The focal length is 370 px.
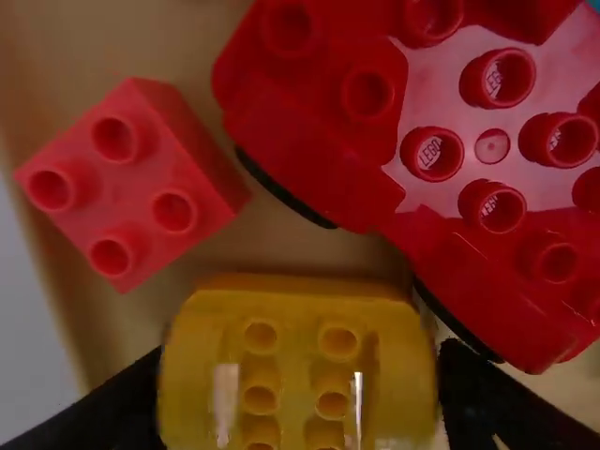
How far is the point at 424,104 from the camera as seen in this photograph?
67 millimetres

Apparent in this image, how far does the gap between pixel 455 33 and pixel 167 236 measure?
65 mm

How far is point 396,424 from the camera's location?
0.243 feet

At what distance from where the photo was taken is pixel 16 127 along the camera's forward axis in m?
0.088

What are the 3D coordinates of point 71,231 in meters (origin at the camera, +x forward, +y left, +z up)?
(0.074, 0.048, -0.001)

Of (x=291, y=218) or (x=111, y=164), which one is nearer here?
(x=111, y=164)

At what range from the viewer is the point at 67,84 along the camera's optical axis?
3.40 inches

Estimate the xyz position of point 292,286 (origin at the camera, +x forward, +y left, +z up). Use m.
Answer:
(0.082, 0.004, -0.013)

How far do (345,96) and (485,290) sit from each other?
46 mm

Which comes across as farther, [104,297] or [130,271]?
[104,297]

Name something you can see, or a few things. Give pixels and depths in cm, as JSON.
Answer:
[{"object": "red two-by-two brick", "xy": [130, 182], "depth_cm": 7.1}]

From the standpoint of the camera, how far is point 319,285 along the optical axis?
3.27 inches

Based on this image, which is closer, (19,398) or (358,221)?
(358,221)

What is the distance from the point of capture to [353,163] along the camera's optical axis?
63 millimetres

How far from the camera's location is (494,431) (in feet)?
0.219

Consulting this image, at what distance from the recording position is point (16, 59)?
0.083 metres

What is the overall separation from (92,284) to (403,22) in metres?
0.100

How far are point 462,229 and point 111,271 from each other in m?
0.072
